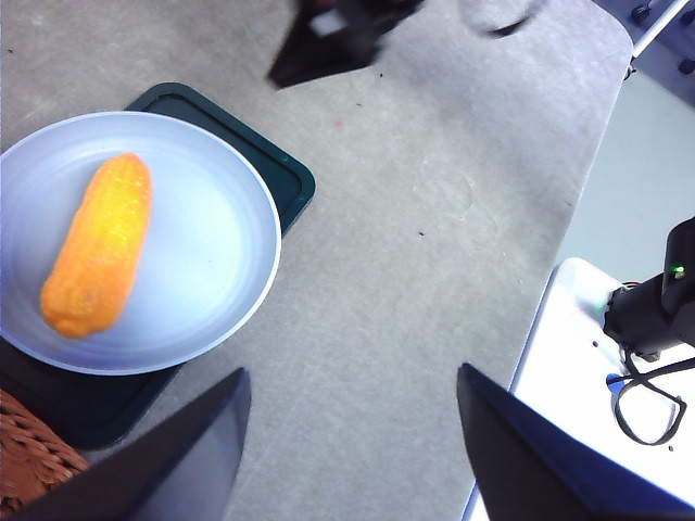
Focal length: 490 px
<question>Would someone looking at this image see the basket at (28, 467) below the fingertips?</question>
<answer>Yes.</answer>
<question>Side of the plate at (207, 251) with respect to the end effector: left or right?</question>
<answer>left</answer>
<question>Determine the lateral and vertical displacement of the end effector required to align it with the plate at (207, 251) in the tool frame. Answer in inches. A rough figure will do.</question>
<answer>Shift 4 inches left and 2 inches down.</answer>
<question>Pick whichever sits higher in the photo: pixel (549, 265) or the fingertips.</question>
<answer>Pixel (549, 265) is higher in the photo.</answer>
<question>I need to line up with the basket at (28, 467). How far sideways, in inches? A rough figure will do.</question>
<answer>Roughly 7 inches left.</answer>
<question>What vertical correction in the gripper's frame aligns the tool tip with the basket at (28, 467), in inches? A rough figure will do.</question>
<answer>The gripper should go 5 inches down.</answer>
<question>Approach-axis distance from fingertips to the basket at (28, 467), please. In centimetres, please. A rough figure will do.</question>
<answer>Roughly 10 centimetres ahead of the tips.</answer>
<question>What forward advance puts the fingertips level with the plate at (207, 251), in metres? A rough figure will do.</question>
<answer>That'd be 0.25 metres.</answer>
